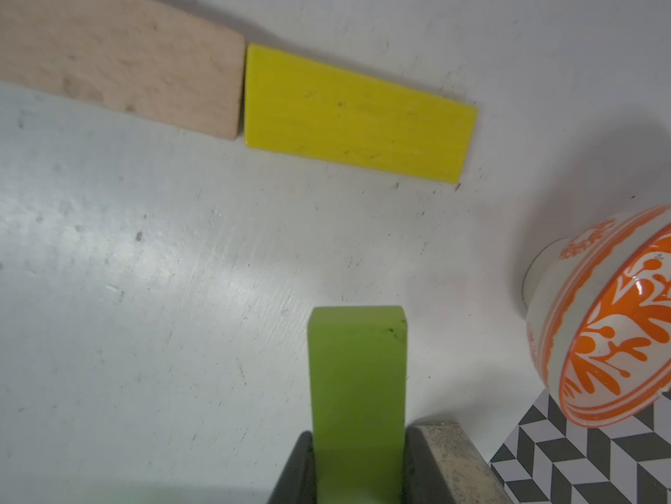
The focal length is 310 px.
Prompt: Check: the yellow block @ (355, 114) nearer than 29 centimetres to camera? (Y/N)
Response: Y

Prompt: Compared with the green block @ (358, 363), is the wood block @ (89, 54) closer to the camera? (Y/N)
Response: N

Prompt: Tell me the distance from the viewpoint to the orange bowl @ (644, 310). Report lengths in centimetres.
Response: 19.2 centimetres or so.

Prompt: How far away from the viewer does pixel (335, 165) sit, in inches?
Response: Looks like 5.4 inches.

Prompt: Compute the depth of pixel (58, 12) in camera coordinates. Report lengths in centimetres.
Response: Around 9.4 centimetres.

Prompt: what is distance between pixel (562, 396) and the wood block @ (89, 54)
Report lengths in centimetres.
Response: Somewhere around 23.0 centimetres.

